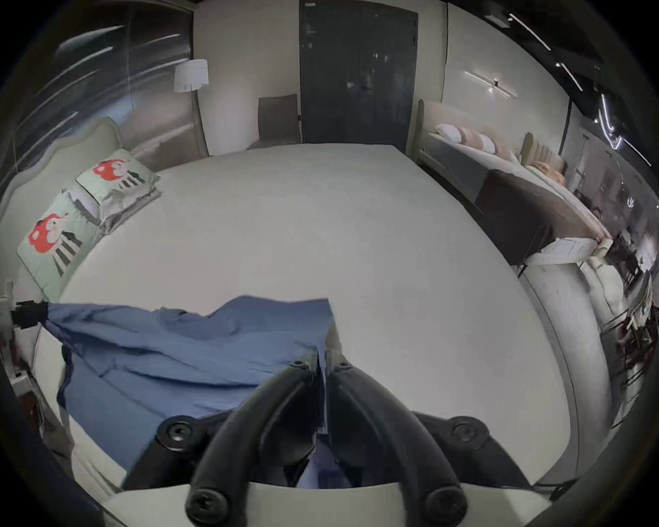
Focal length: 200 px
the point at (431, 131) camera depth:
77 in
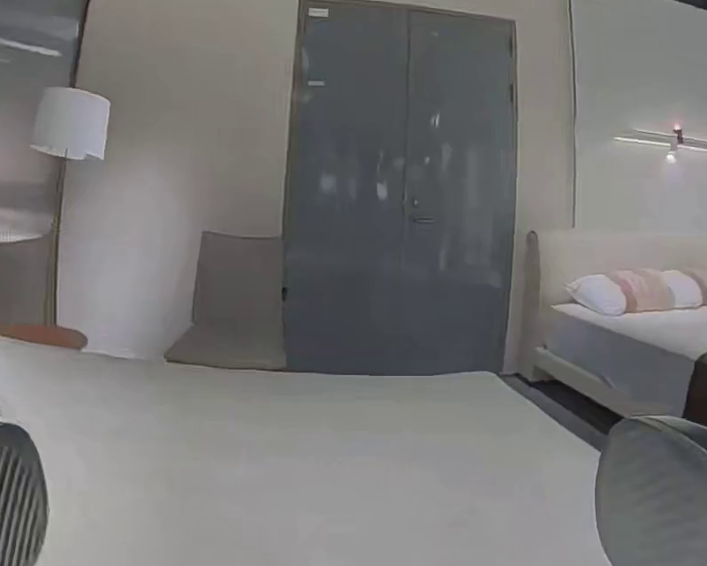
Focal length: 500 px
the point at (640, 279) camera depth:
104 in
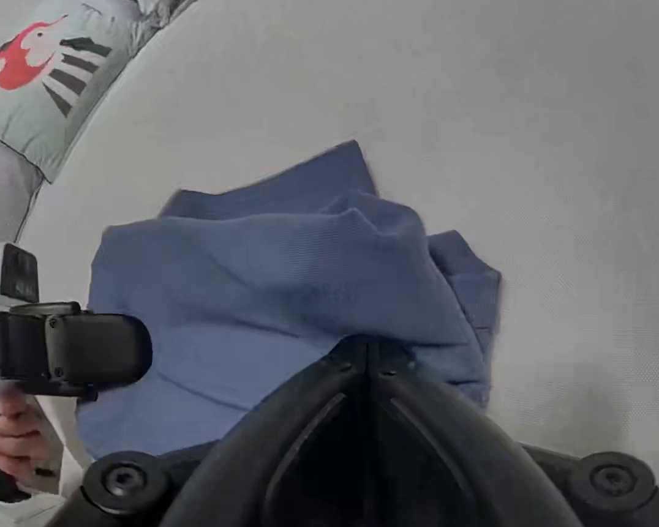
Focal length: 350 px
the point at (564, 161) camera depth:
5 in
